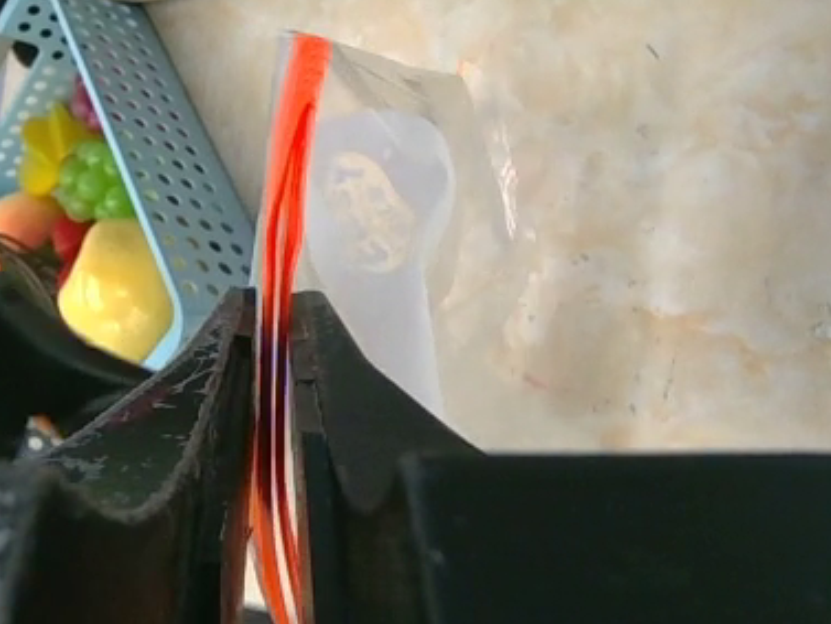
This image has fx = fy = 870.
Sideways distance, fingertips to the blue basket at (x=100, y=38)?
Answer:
left 115 mm
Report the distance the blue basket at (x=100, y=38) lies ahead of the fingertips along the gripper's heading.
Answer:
328 mm
